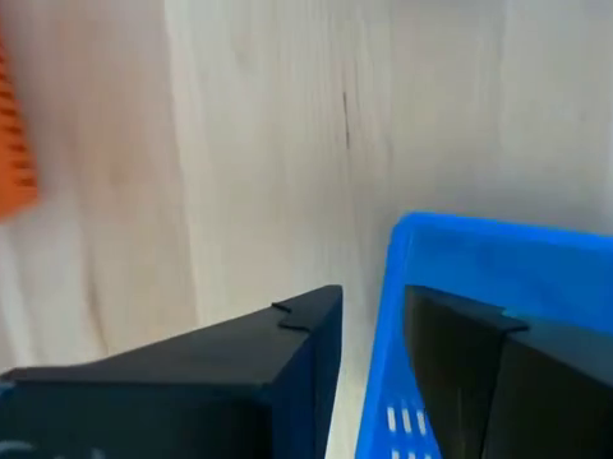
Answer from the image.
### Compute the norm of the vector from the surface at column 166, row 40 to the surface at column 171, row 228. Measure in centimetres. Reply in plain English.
Just about 8.3 centimetres.

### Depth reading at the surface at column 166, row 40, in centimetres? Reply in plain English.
It's roughly 18.2 centimetres from the lens.

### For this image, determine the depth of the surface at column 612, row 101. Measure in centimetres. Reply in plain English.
Maybe 17.0 centimetres.

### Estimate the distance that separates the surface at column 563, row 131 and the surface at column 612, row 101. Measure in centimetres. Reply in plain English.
About 2.4 centimetres, straight-line.

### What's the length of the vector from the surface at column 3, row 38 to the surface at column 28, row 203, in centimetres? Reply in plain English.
The distance is about 7.1 centimetres.

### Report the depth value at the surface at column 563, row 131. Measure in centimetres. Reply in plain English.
The depth is 17.4 centimetres.

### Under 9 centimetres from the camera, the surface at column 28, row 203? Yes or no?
no

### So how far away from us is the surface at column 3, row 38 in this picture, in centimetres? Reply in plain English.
Estimated at 18.7 centimetres.

